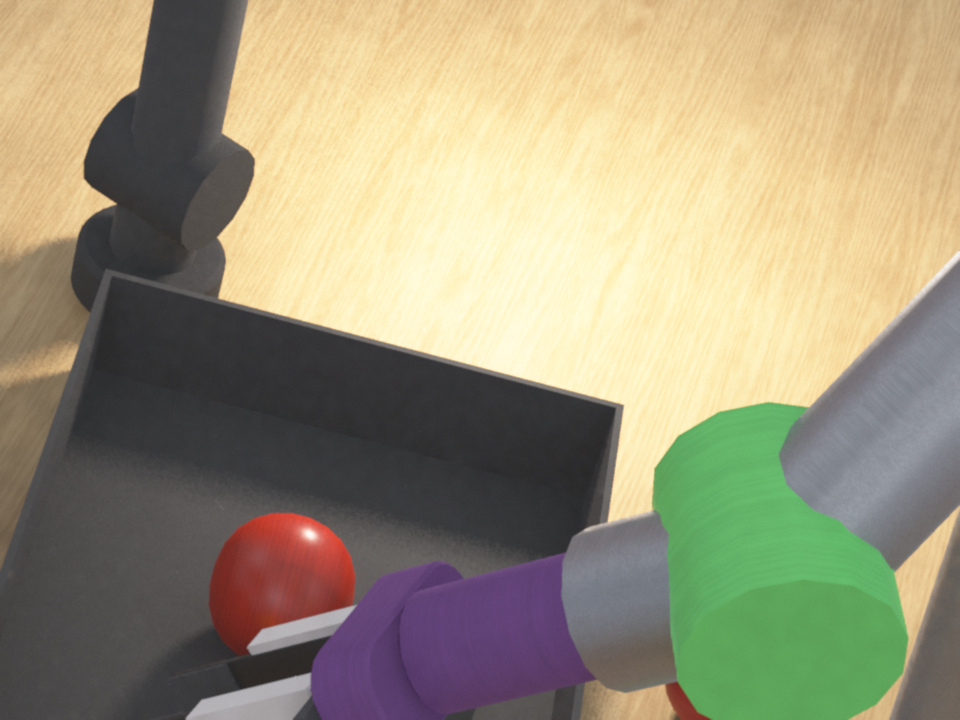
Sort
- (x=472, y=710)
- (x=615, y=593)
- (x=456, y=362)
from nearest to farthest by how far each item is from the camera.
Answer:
(x=615, y=593), (x=472, y=710), (x=456, y=362)

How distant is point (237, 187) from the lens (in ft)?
5.956

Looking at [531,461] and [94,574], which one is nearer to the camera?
[94,574]

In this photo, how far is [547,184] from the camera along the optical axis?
80.26 inches

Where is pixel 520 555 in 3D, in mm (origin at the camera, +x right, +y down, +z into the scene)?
(23, 110, 1779)

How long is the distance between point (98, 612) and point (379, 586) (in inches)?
19.64

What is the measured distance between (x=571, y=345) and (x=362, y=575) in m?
0.256

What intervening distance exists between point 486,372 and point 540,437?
0.054 m

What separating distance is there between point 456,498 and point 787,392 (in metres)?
0.252

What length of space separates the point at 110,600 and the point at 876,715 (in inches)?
16.82

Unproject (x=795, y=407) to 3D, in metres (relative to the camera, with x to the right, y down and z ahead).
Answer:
(0.111, 0.017, 1.115)

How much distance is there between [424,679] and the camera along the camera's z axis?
1.161 m

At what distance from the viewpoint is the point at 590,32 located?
217.4 centimetres

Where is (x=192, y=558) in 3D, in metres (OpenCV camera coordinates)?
(-0.156, 0.108, 1.720)

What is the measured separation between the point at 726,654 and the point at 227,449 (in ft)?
2.463

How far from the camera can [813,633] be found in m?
1.069

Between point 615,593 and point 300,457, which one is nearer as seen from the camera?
point 615,593

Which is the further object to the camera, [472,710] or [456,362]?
[456,362]

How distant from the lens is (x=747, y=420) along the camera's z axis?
3.639 feet

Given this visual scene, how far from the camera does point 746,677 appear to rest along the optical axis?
1082 millimetres

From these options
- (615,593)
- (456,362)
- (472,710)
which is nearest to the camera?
(615,593)

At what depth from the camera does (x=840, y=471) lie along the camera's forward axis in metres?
1.077

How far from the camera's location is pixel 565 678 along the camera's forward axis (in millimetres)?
1142
